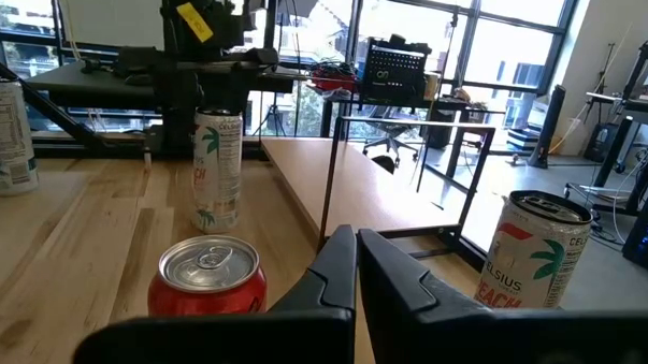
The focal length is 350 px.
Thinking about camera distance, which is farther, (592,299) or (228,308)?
(592,299)

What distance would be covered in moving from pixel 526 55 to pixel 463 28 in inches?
40.16

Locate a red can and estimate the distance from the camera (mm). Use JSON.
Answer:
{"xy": [212, 276], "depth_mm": 185}

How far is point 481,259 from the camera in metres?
0.439

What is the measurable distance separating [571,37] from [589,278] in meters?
3.519

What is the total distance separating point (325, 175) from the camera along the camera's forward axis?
582 millimetres

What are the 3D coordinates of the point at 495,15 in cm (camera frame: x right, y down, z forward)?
(198.0, -191.8, 394.3)

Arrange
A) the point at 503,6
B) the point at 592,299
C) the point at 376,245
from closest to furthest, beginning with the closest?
1. the point at 376,245
2. the point at 592,299
3. the point at 503,6

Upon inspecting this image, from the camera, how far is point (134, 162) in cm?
66.0

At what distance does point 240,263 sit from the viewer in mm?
199

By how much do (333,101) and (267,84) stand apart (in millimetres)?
1585

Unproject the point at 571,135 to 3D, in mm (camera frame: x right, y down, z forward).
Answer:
(3397, -635, 4680)

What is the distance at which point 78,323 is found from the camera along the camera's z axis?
29.8cm

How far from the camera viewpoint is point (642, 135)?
3365mm

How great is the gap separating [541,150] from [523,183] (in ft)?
3.106

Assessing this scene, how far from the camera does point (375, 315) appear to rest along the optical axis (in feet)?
0.262

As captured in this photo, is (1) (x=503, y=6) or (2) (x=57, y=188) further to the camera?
(1) (x=503, y=6)

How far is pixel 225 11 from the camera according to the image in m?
0.382
